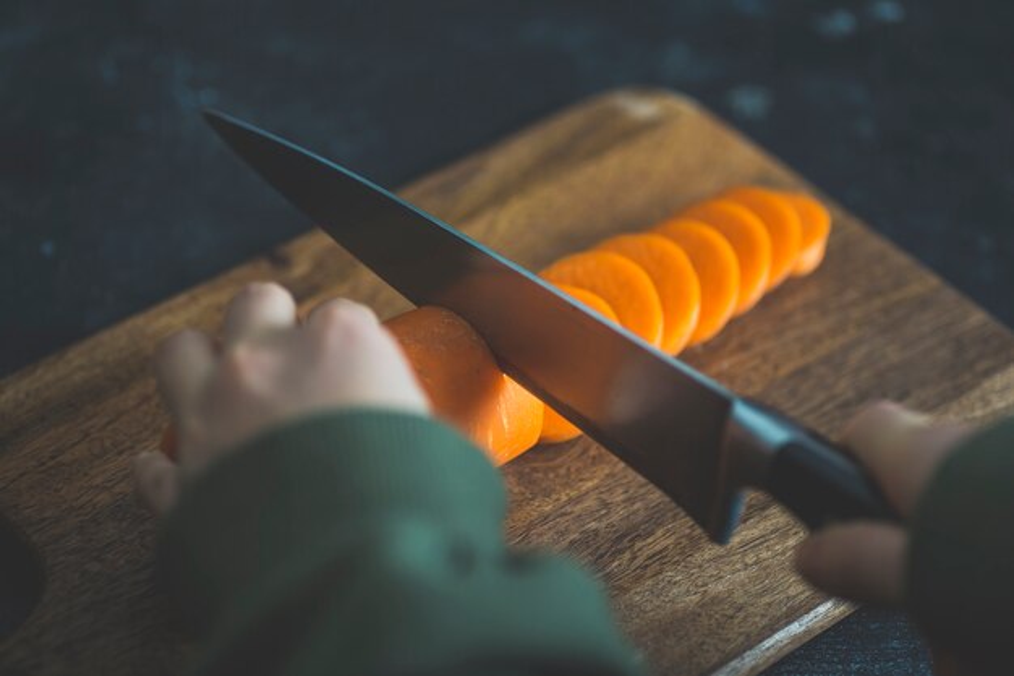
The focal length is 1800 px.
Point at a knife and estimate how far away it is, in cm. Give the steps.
Pixel: (574, 354)
Endpoints: (204, 115), (894, 519)
Apparent span = √((894 - 204)² + (519 - 115)²) = 800 px
Physical span ≈ 24.5 cm
Distance from the camera = focal length · physical span / apparent span = 1800 · 24.5 / 800 = 55.1 cm
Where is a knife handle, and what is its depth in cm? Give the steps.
Pixel: (813, 472)
Endpoints: (741, 402), (898, 521)
Apparent span = √((898 - 741)² + (521 - 402)²) = 197 px
Physical span ≈ 5.4 cm
Distance from the camera = focal length · physical span / apparent span = 1800 · 5.4 / 197 = 49.3 cm
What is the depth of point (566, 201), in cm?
72.3
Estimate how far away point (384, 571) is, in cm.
43.5
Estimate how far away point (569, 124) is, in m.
0.756
